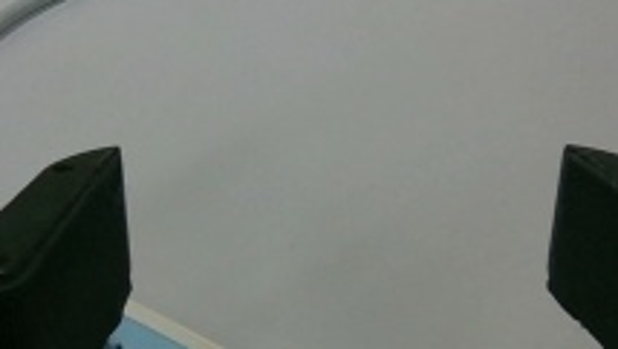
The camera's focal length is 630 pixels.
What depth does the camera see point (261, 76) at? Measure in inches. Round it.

10

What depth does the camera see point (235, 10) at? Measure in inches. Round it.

11

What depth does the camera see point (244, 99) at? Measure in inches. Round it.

10

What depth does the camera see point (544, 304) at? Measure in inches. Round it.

8

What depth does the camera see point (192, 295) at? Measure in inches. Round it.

8

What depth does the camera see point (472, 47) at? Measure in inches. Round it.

11

